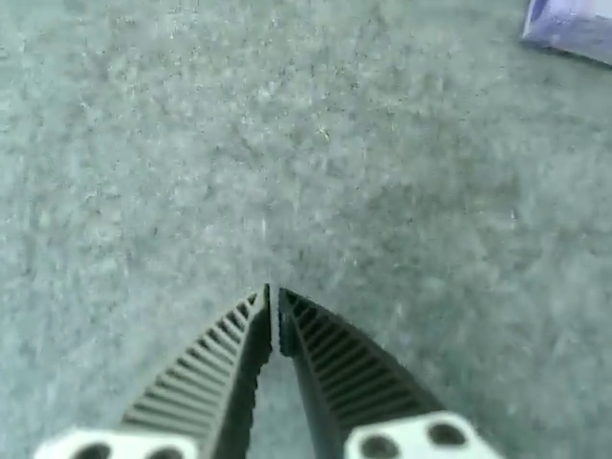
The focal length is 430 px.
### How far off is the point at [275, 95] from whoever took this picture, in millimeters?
It's about 176 millimeters away.

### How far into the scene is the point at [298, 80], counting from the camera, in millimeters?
It's roughly 178 millimeters from the lens.

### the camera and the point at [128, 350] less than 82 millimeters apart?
No.

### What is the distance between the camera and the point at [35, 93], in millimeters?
The camera is 179 millimeters from the point at [35, 93].

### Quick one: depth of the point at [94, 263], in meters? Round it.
0.16 meters from the camera.

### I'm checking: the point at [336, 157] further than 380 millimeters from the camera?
No.

